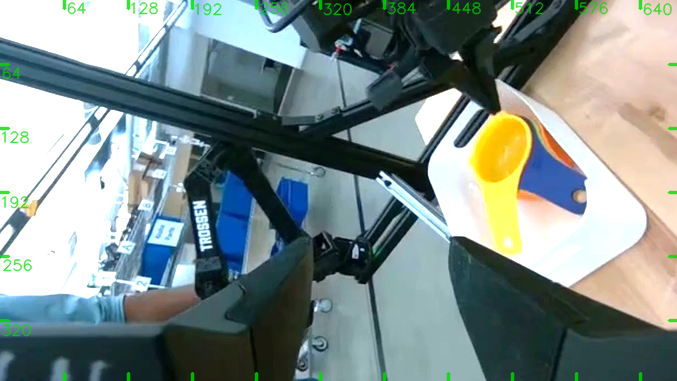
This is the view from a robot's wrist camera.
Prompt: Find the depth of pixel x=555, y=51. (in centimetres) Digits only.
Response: 39.3

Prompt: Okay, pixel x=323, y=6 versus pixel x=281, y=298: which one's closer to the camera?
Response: pixel x=281, y=298

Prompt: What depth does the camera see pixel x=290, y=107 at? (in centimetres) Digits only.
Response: 551.1

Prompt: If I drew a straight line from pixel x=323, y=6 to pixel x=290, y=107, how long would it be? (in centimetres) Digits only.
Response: 539.8

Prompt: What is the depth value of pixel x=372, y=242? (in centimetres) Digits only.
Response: 68.0

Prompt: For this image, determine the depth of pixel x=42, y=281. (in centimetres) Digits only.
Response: 306.5

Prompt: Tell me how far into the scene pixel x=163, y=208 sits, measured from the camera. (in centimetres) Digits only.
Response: 318.0

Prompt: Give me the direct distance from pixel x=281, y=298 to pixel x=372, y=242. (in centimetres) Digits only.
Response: 61.8

